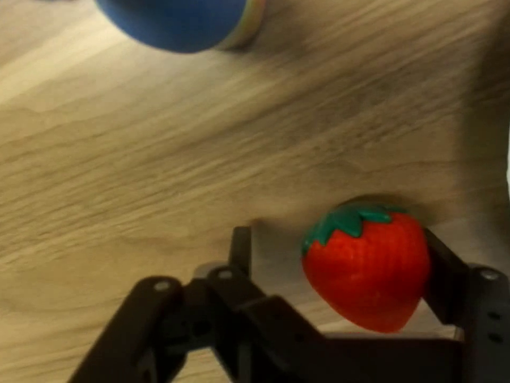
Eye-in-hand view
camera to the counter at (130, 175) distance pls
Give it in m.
0.174 metres
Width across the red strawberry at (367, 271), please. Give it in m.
0.044 metres
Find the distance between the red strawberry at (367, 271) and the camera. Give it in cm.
12.9 centimetres
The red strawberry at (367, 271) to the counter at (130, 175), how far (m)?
0.109 metres
